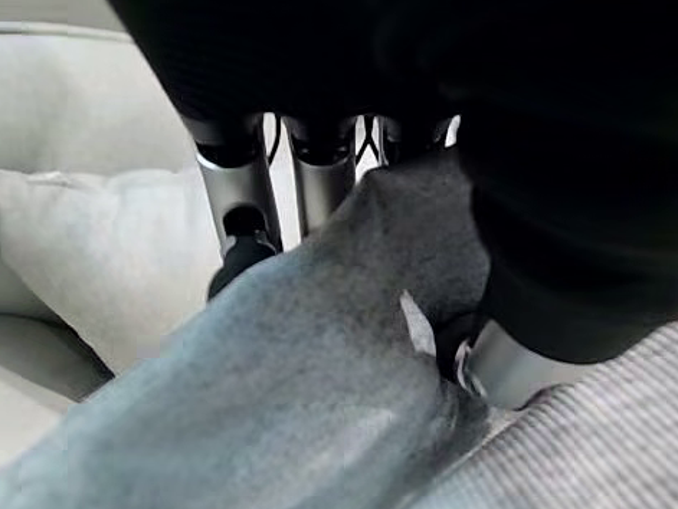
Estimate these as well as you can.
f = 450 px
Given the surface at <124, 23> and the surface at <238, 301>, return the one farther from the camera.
The surface at <238, 301>.
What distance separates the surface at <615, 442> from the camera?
Roughly 3.6 inches.
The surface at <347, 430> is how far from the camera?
Roughly 3.8 inches.
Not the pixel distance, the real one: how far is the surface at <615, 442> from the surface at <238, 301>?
Roughly 3.4 inches.
